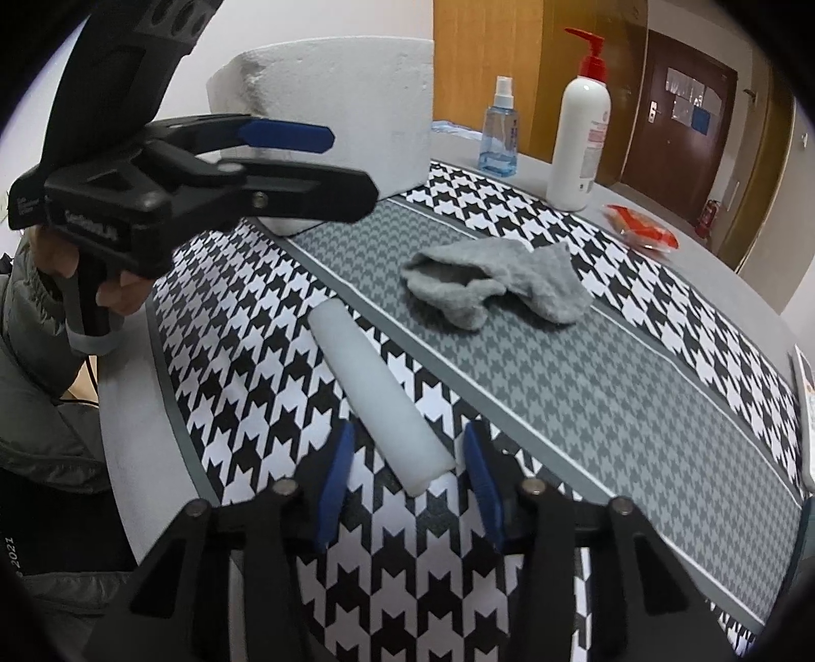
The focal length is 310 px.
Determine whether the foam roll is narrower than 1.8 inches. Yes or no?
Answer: yes
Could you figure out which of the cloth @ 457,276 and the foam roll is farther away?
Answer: the cloth
